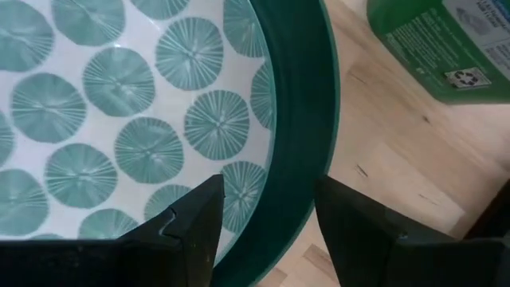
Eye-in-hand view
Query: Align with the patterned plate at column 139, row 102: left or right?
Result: Left, judging by the image.
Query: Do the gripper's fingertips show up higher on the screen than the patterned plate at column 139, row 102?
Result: No.
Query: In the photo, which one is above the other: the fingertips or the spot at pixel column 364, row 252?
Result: In the photo, the fingertips are above the spot at pixel column 364, row 252.
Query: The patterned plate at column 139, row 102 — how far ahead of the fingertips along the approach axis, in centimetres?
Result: That'd be 4.0 cm.
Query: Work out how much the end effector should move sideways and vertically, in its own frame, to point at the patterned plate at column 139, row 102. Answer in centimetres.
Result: Go 7.2 cm to the left and 2.6 cm up.
